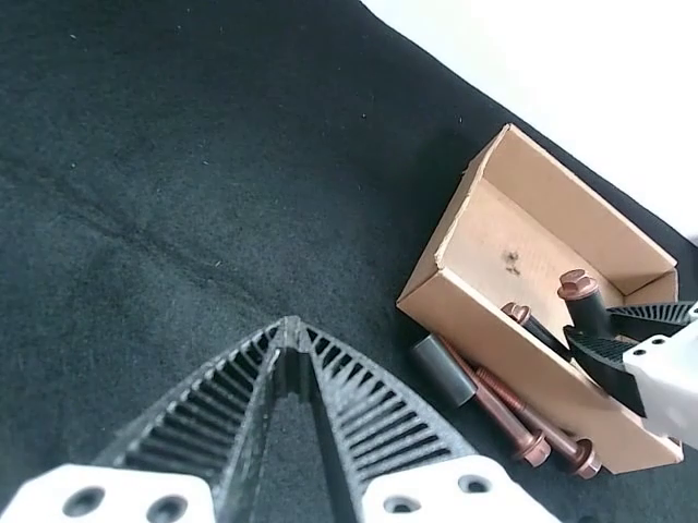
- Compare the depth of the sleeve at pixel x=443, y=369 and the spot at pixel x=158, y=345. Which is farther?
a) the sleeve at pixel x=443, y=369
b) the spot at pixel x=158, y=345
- a
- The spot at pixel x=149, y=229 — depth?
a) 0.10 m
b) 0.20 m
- b
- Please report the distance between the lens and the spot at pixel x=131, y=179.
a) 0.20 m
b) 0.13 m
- a
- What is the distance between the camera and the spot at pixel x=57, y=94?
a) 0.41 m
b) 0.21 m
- b
